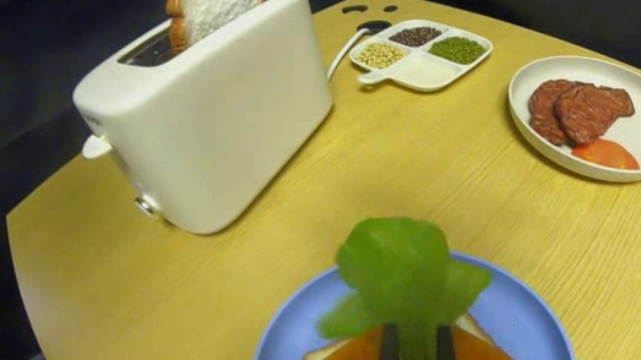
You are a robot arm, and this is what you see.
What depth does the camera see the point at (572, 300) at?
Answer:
About 23.7 cm from the camera.
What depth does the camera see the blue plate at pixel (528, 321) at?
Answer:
About 22.0 cm from the camera.
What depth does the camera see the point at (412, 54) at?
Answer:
About 47.5 cm from the camera.
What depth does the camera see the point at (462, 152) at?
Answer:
About 36.8 cm from the camera.
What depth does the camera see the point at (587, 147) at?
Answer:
About 32.4 cm from the camera.
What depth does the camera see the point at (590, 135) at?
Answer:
About 32.2 cm from the camera.
